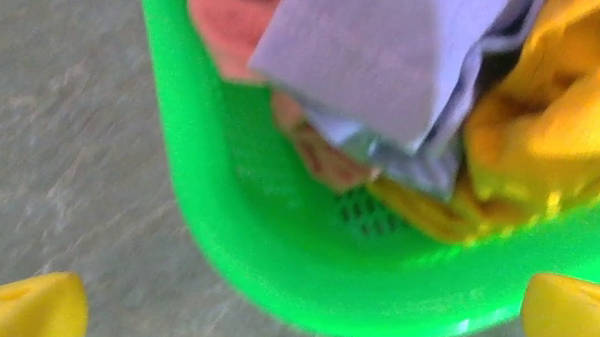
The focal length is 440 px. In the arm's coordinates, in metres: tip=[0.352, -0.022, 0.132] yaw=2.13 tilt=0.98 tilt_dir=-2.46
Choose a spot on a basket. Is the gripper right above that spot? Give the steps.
Basket: at (277, 246)
Where the gripper would land: (318, 307)
Error right in the picture ~ -0.013 m
Error up in the picture ~ 0.017 m
Picture right, in the arm's axes = (cos(yaw), sin(yaw)) = (cos(2.13), sin(2.13)) = (-0.531, 0.848)
Picture up, in the arm's axes = (-sin(yaw), cos(yaw)) = (-0.848, -0.531)
Move = error right * picture right + error up * picture up = -0.013 * (-0.531, 0.848) + 0.017 * (-0.848, -0.531) = (-0.008, -0.020) m
Goal = tip + move = (0.352, -0.022) + (-0.008, -0.020) = (0.344, -0.042) m
Distance to move = sqrt((-0.008)**2 + (-0.020)**2) = 0.022 m
Lined up (within 0.02 m)? 0.022 >= 0.02, so no
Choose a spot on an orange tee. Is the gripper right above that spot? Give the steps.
Orange tee: at (567, 123)
Where the gripper would land: (318, 307)
Error right in the picture ~ 0.072 m
Error up in the picture ~ 0.047 m
Picture right, in the arm's axes = (cos(yaw), sin(yaw)) = (cos(2.13), sin(2.13)) = (-0.531, 0.848)
Picture up, in the arm's axes = (-sin(yaw), cos(yaw)) = (-0.848, -0.531)
Move = error right * picture right + error up * picture up = 0.072 * (-0.531, 0.848) + 0.047 * (-0.848, -0.531) = (-0.078, 0.036) m
Goal = tip + move = (0.352, -0.022) + (-0.078, 0.036) = (0.274, 0.014) m
Distance to move = sqrt((-0.078)**2 + 0.036**2) = 0.086 m
Lined up (within 0.02 m)? 0.086 >= 0.02, so no
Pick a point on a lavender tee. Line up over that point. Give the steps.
Lavender tee: at (411, 0)
Where the gripper would land: (318, 307)
Error right in the picture ~ 0.029 m
Error up in the picture ~ 0.071 m
Picture right, in the arm's axes = (cos(yaw), sin(yaw)) = (cos(2.13), sin(2.13)) = (-0.531, 0.848)
Picture up, in the arm's axes = (-sin(yaw), cos(yaw)) = (-0.848, -0.531)
Move = error right * picture right + error up * picture up = 0.029 * (-0.531, 0.848) + 0.071 * (-0.848, -0.531) = (-0.076, -0.013) m
Goal = tip + move = (0.352, -0.022) + (-0.076, -0.013) = (0.276, -0.035) m
Distance to move = sqrt((-0.076)**2 + (-0.013)**2) = 0.077 m
Lined up before the move (within 0.02 m)? 0.077 >= 0.02, so no
